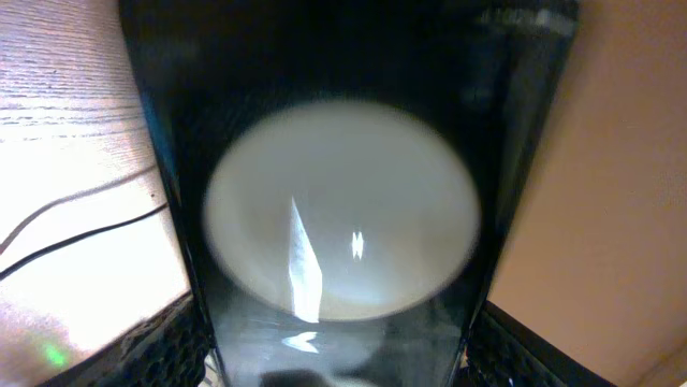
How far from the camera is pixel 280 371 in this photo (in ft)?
0.328

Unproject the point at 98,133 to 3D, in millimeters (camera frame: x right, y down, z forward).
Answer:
(-174, -43, 244)

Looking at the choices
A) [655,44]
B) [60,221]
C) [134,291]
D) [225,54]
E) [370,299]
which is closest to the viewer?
[225,54]

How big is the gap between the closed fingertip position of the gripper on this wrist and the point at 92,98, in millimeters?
231

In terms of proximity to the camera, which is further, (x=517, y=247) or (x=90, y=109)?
(x=517, y=247)

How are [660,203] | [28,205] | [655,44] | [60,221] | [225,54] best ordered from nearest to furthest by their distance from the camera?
[225,54] → [28,205] → [60,221] → [655,44] → [660,203]

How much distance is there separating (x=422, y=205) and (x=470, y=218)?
12 millimetres

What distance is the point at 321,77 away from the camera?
6.3 cm

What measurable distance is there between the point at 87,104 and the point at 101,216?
0.354ft

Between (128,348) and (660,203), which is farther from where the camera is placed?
(660,203)

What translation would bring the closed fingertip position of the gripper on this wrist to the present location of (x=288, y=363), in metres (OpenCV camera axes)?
(-0.015, 0.014, 0.003)

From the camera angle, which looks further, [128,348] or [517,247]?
[517,247]

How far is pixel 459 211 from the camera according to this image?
0.249 feet

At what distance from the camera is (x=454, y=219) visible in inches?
3.02

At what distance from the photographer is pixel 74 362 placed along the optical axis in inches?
14.72

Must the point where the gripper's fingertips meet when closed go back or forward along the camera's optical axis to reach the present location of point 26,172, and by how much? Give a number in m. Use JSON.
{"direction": "forward", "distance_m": 0.119}

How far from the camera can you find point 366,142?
68 millimetres

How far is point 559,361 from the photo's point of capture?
63mm

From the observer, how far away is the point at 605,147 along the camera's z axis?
0.596 meters

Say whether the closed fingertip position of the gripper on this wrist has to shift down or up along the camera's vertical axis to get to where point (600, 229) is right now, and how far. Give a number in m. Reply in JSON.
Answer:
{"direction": "down", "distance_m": 0.030}

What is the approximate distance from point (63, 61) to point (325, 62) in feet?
0.709

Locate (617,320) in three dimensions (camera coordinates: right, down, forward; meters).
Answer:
(0.524, 0.242, 0.660)

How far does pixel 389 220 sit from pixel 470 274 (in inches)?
1.00

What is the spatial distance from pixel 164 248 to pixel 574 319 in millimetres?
751

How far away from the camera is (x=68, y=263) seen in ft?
0.940

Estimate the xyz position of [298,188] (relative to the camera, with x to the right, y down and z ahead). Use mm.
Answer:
(-9, -1, 72)

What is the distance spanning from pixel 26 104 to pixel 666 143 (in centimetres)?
79.8
